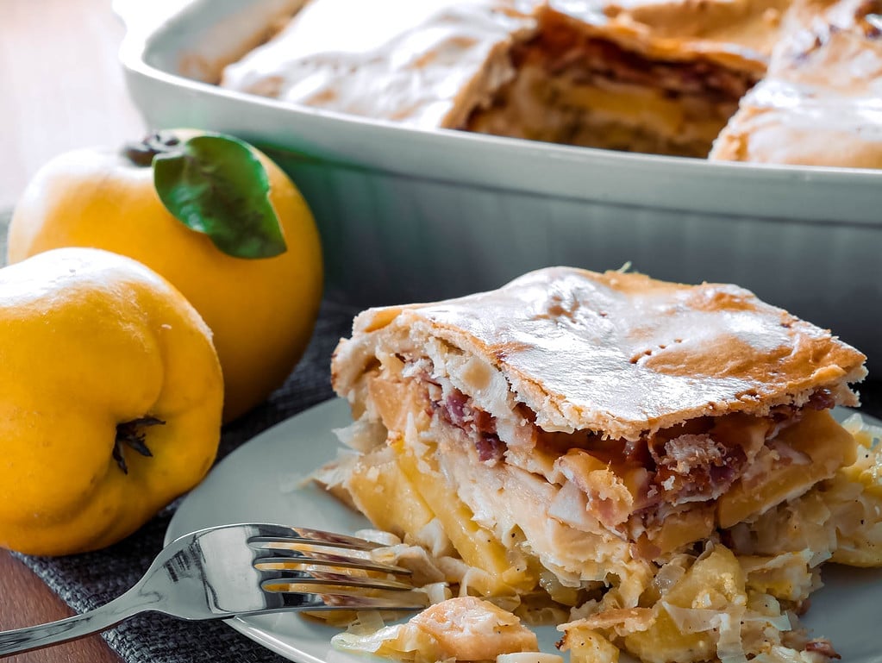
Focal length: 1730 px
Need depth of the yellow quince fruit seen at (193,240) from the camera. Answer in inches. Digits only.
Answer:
19.1
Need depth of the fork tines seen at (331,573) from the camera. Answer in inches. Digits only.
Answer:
15.7
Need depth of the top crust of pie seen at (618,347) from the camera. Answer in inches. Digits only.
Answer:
16.1
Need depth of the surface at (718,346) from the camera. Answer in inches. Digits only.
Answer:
16.0
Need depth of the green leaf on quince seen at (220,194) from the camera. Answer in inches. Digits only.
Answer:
19.3
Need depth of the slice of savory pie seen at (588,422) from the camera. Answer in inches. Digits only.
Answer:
14.6
